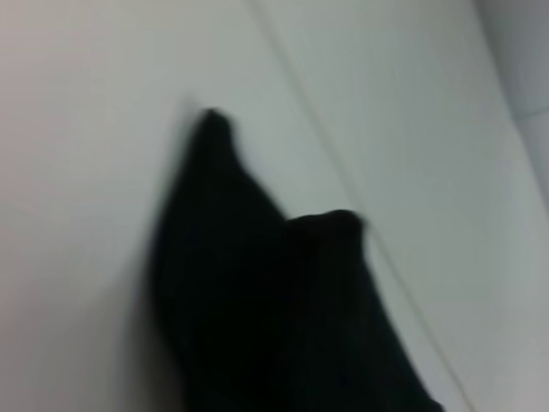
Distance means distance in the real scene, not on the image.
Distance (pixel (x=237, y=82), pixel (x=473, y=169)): 414 millimeters.
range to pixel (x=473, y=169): 639 millimeters.
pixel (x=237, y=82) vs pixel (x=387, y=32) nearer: Pixel (x=237, y=82).
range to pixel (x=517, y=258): 729 millimeters.
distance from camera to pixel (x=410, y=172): 460 millimeters.
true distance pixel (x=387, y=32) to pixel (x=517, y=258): 352 millimeters.
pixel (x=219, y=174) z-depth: 243 millimeters.
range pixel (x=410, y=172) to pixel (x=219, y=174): 244 millimeters.
